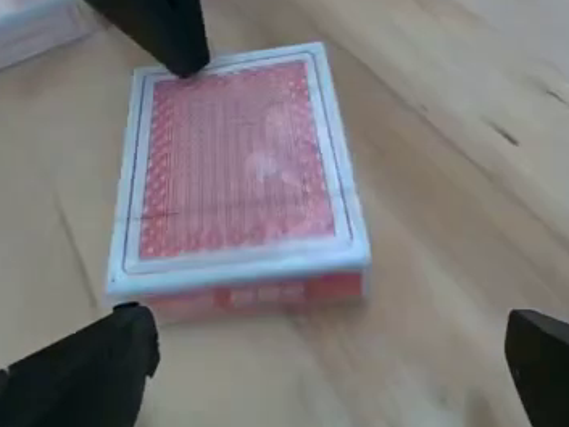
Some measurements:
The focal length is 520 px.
Compute the depth of the point at (281, 107) in camera coordinates. Use cm.
Answer:
It's 16.3 centimetres away.
Compute the depth of the point at (444, 207) in camera coordinates. Use cm.
Answer:
It's 15.9 centimetres away.
Compute the depth of the point at (287, 228) in camera coordinates. Use cm.
Answer:
It's 13.5 centimetres away.
Compute the depth of the point at (31, 376) in camera coordinates. Use cm.
Answer:
It's 7.2 centimetres away.
Compute the depth of the point at (452, 50) in camera coordinates. Use cm.
Answer:
It's 20.3 centimetres away.
Compute the depth of the point at (215, 187) in camera coordinates. Use cm.
Answer:
It's 14.6 centimetres away.
Find the distance between the point at (160, 313) and the camera. Use cm.
Answer:
About 13.9 centimetres.
